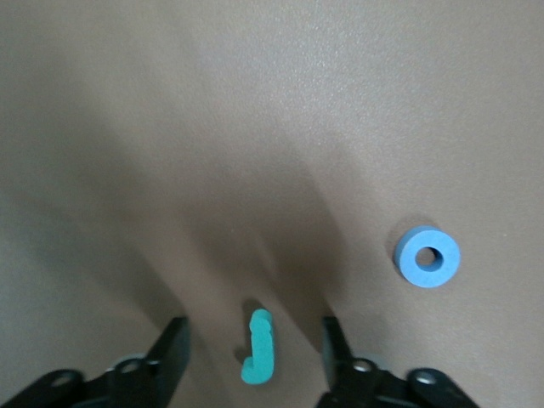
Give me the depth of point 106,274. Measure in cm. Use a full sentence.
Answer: The camera is separated from point 106,274 by 15.3 cm.
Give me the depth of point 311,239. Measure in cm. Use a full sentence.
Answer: The camera is separated from point 311,239 by 14.4 cm.
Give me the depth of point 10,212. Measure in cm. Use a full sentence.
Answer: The camera is separated from point 10,212 by 15.1 cm.
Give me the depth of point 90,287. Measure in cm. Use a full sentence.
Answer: The camera is separated from point 90,287 by 15.5 cm.
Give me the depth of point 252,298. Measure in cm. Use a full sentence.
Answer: The camera is separated from point 252,298 by 15.1 cm.
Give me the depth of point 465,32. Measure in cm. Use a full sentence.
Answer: The camera is separated from point 465,32 by 12.6 cm.
